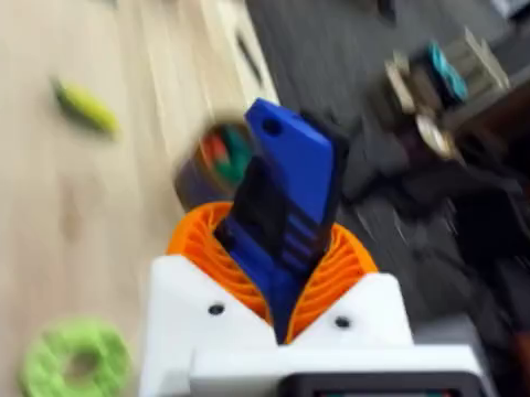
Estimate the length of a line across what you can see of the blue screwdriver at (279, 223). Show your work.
Actual size ≈ 4.4 cm
Endpoints: (229, 210), (328, 236)
Size in pixels = √((328 - 229)² + (236 - 210)²) = 102 px
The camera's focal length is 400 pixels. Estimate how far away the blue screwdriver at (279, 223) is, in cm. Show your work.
Depth = focal length × actual size / size in pixels = 400 × 4.4 / 102 = 17.3 cm
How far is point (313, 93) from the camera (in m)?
2.986
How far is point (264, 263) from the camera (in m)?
0.175
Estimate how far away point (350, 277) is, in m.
0.162
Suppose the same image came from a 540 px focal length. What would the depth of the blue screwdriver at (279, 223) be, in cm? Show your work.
Depth = focal length × actual size / size in pixels = 540 × 4.4 / 102 = 23.3 cm
